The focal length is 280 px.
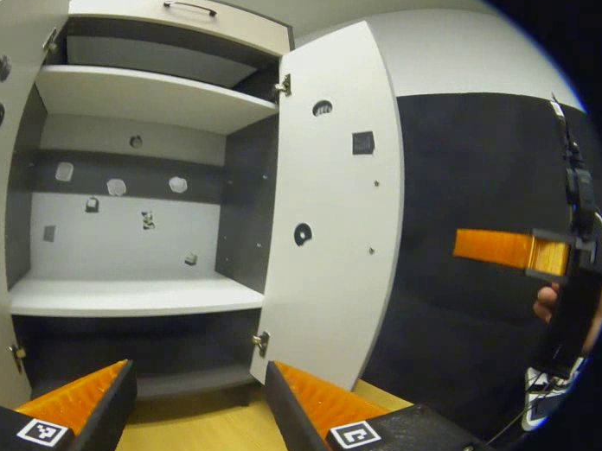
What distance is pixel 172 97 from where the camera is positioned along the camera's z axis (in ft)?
1.49

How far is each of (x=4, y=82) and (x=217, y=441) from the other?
0.76m

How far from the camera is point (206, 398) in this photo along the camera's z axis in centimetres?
51.2

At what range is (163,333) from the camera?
0.59m

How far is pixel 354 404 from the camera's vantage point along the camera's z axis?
95 millimetres

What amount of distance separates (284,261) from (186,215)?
0.33m

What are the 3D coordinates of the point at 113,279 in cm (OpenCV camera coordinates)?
(-38.2, 12.8, 46.6)

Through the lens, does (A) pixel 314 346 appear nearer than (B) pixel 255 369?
Yes

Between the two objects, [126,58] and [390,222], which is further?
[126,58]

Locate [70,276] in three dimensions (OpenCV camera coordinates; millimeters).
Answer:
(-463, 118, 410)

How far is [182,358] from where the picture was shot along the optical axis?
1.639 feet

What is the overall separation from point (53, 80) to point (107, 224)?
15.37 inches

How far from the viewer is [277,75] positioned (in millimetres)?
542

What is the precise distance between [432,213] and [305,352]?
3.524 feet

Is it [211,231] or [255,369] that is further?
[211,231]

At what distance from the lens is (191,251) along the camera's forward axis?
0.67 meters

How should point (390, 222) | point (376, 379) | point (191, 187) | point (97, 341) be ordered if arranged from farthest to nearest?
point (376, 379) > point (191, 187) > point (97, 341) > point (390, 222)

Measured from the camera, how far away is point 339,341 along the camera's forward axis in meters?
0.36

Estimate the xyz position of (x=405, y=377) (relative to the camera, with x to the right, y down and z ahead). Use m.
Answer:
(0.592, 0.788, 1.111)

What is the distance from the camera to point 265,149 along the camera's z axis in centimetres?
57.7

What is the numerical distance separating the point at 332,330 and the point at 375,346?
2.640 ft

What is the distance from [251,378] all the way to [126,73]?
2.299 ft

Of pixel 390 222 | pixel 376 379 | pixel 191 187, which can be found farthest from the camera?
pixel 376 379
